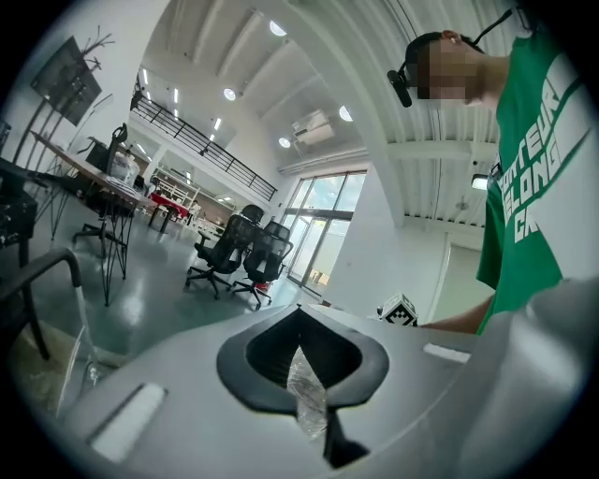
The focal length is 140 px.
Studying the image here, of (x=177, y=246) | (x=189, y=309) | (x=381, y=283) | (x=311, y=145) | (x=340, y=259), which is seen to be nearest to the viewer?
(x=189, y=309)

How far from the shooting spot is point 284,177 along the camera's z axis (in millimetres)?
7273

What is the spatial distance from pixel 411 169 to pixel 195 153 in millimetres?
6411

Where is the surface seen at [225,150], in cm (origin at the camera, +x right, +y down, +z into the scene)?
(-310.6, -370.3, 505.4)

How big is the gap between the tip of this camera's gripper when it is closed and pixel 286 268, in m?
5.161

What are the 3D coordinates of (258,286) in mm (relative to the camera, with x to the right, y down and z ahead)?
(-754, 934, 2553)

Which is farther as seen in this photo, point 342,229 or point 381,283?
point 342,229

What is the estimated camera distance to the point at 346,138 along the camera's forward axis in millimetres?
4557

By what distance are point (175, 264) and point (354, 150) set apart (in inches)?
213.86

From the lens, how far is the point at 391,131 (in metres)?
1.274

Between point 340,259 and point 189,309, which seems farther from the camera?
point 340,259

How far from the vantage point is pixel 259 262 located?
1.780 m

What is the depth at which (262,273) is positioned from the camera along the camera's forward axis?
176.4 cm

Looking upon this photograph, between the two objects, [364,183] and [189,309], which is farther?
[364,183]

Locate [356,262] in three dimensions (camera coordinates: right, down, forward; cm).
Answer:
(138.3, 60.2, 325.3)

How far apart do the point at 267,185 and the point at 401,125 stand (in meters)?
6.512

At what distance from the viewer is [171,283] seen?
118.6 centimetres

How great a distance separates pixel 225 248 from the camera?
1527mm

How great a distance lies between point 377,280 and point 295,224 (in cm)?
377.9

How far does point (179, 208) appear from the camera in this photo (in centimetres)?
260.8

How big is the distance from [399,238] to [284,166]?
6.186m

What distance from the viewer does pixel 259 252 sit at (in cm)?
180.7

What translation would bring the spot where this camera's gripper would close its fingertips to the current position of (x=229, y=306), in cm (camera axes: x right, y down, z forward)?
(-80.1, 74.3, 134.0)

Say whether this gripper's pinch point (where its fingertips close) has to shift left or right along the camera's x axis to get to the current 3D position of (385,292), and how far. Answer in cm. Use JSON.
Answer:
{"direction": "right", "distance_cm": 178.1}

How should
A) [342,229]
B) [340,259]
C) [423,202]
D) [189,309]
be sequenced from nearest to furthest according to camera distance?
1. [189,309]
2. [423,202]
3. [340,259]
4. [342,229]

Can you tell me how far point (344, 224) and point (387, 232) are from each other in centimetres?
144.7

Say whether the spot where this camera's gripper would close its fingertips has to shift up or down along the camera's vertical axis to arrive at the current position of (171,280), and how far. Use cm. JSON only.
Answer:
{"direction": "down", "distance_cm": 43.0}
